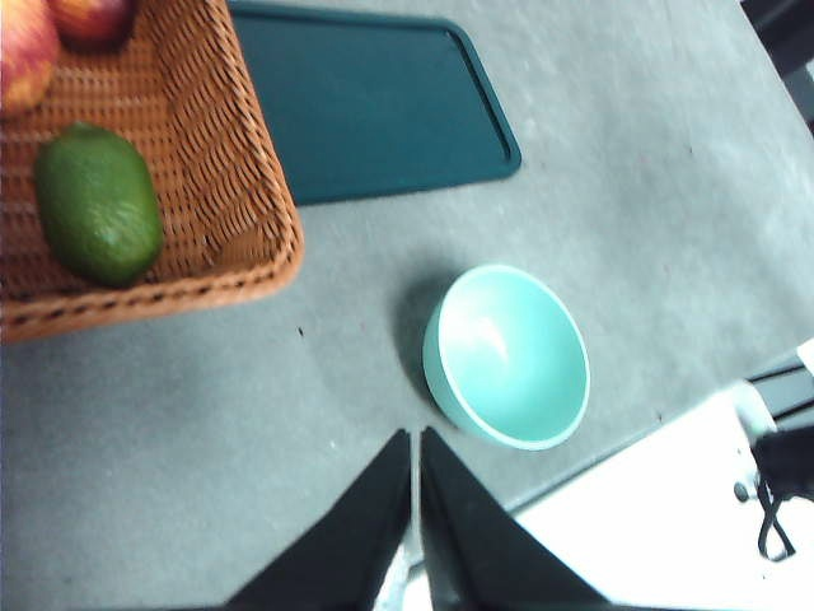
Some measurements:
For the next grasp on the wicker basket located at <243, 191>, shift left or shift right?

left

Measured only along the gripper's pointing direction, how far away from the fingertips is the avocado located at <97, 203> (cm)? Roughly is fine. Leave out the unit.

16

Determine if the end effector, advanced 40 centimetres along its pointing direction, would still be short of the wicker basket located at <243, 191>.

no

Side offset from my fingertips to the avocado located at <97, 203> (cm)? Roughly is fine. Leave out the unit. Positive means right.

-15

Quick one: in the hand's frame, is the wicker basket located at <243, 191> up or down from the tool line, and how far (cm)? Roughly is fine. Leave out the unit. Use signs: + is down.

-2

